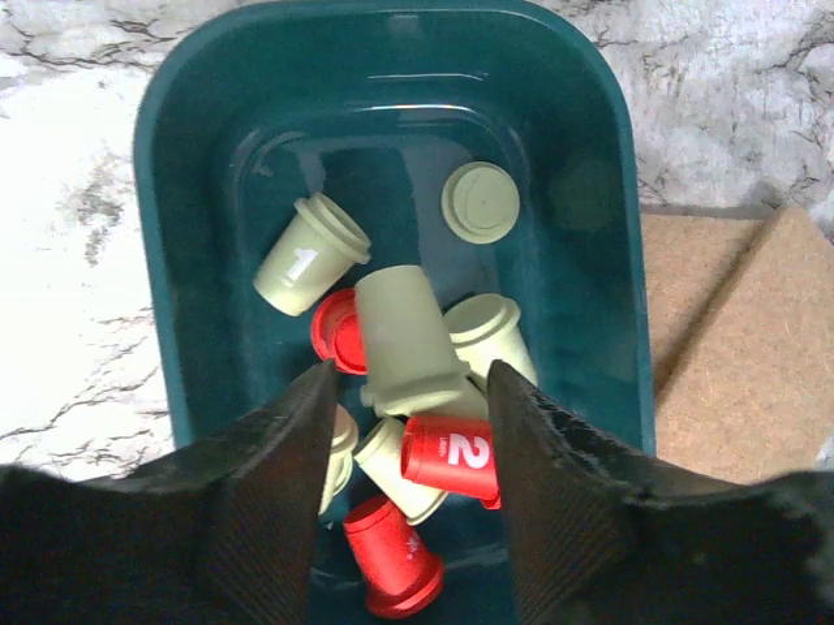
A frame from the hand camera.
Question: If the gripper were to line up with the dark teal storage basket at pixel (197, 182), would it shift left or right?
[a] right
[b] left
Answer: b

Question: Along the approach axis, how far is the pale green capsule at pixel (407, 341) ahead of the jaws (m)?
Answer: 0.007 m

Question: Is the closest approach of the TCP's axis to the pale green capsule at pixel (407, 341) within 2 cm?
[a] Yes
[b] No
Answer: a

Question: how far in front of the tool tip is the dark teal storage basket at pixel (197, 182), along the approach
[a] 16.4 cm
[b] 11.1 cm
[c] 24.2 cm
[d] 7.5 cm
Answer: d

